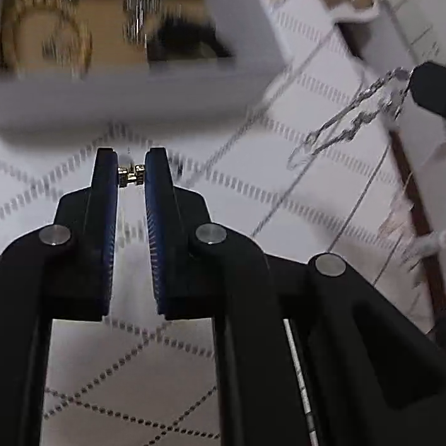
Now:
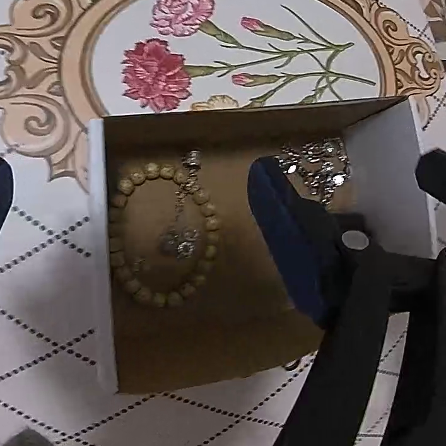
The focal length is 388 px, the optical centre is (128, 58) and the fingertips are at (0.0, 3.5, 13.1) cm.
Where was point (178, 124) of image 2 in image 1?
out of view
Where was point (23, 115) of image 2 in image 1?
out of view
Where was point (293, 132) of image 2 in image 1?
out of view
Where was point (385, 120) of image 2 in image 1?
out of view
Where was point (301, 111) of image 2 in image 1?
out of view
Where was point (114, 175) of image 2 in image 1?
[8, 3]
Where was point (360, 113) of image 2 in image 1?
out of view
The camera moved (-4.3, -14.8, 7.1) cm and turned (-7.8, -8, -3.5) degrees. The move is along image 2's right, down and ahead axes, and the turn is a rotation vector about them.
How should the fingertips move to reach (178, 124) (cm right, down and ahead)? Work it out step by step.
Same point in image 1: out of view, so can't triangulate
Depth ≈ 17.6 cm
Right of the camera = (x − centre x) × depth ÷ focal length = (178 − 128) × 17.6 ÷ 388 = 2.3 cm
Down from the camera = (y − centre y) × depth ÷ focal length = (124 − 58) × 17.6 ÷ 388 = 3.0 cm
Offset = (right, down, depth) − fingertips = (2.3, 3.0, 17.6) − (0.0, 3.5, 13.1) = (2.3, -0.5, 4.5) cm
If I closed now, would that point be between the fingertips? no
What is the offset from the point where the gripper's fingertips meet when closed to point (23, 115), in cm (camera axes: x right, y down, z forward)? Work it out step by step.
Same point in image 1: out of view, so can't triangulate
Depth ≈ 22.4 cm
Right of the camera ≈ -6.3 cm
Down from the camera ≈ 3.4 cm
Offset = (right, down, depth) − fingertips = (-6.3, 3.4, 22.4) − (0.0, 3.5, 13.1) = (-6.3, -0.1, 9.3) cm
If I closed now, would that point be between the fingertips? no
